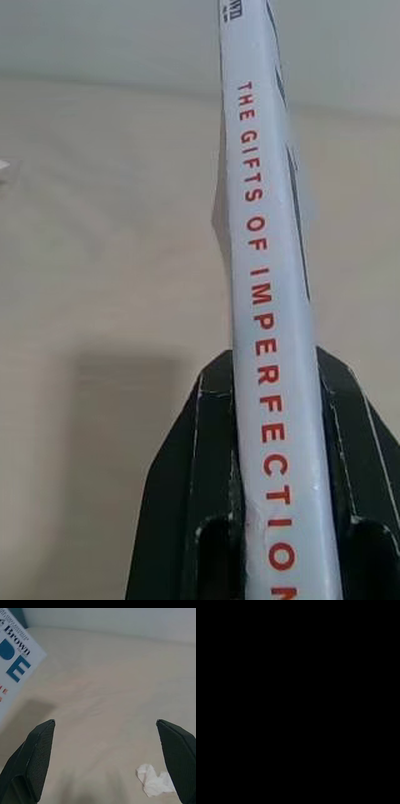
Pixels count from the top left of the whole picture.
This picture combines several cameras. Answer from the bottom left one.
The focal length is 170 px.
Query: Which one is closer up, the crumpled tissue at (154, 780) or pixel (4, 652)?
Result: Pixel (4, 652)
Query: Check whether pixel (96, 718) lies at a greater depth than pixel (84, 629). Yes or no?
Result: No
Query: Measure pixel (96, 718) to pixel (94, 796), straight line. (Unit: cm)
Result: 19.1 cm
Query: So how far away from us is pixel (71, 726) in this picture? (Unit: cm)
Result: 41.8 cm
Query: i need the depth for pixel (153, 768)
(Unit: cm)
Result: 32.0 cm
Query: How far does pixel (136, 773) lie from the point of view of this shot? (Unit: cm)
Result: 31.9 cm
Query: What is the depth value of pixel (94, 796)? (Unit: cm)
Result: 29.0 cm
